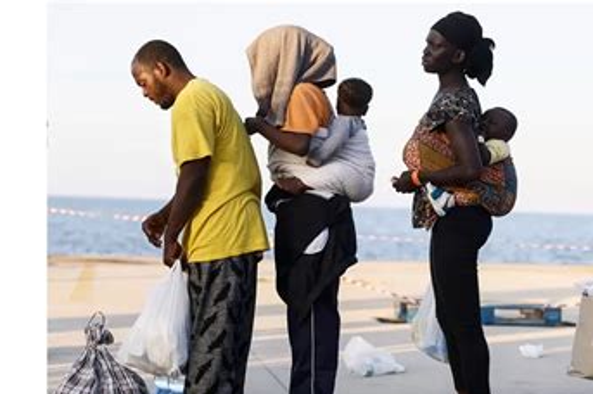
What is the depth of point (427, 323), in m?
6.398
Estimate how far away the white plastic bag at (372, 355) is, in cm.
829.7
